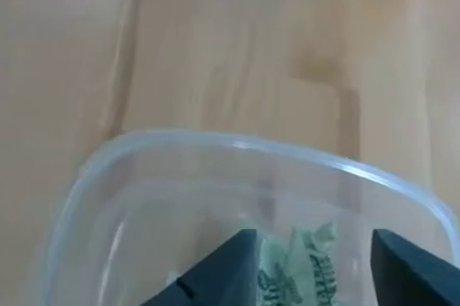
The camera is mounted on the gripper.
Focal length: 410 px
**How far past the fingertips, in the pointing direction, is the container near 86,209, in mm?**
51 millimetres

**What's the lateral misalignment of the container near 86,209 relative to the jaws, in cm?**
Left 8.9 centimetres

